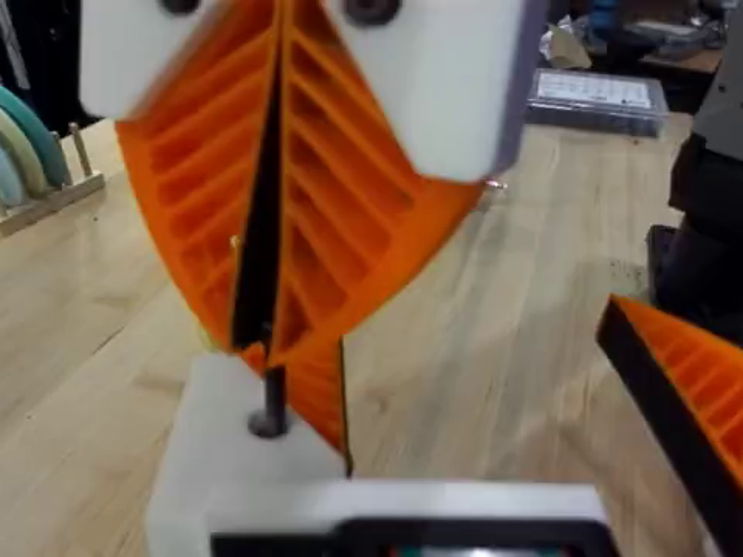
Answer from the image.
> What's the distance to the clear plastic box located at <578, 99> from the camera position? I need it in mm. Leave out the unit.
798
